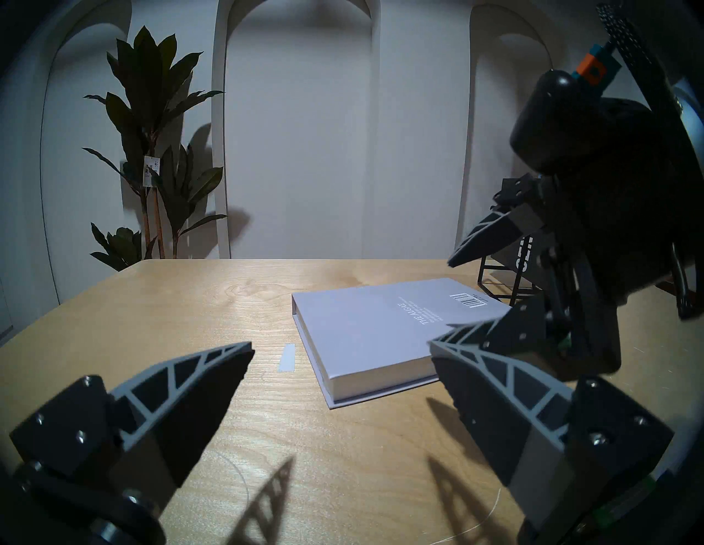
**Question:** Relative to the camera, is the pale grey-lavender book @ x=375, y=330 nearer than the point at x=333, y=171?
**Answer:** yes

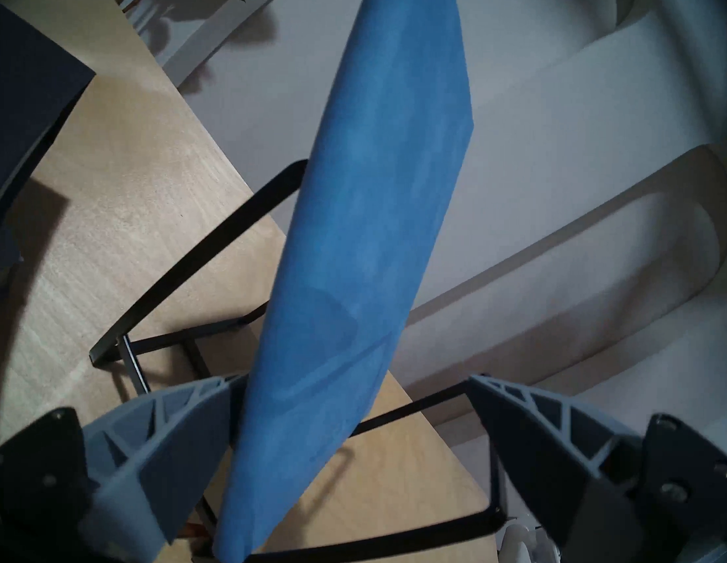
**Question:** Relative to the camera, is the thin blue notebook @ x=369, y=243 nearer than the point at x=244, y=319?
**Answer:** yes

